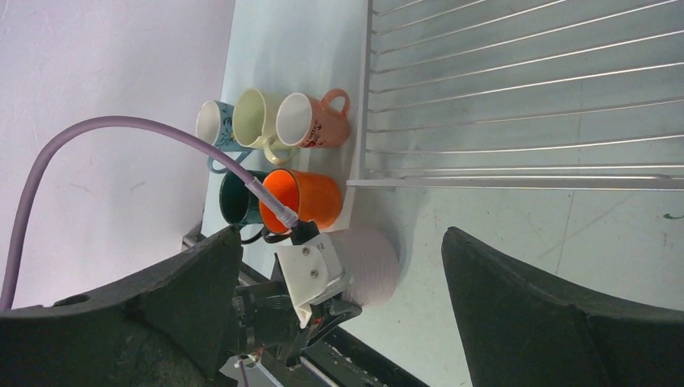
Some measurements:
1. How should the handle seen at (335, 93) be displaced, using the camera's left/right, up/down and forward/back directions, so that it sits where the blue cup seen at (212, 128) is? In m, please. Positive means left and up and forward. Format: JSON
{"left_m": 0.207, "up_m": -0.017, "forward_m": 0.141}
2. Looking at the picture, is the pink cup seen at (312, 126) down or up from the orange cup seen at (305, 189)? Just say which. Format: JSON
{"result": "up"}
3. Is the pink cup seen at (312, 126) over 0.03 metres across? Format: JSON
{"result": true}
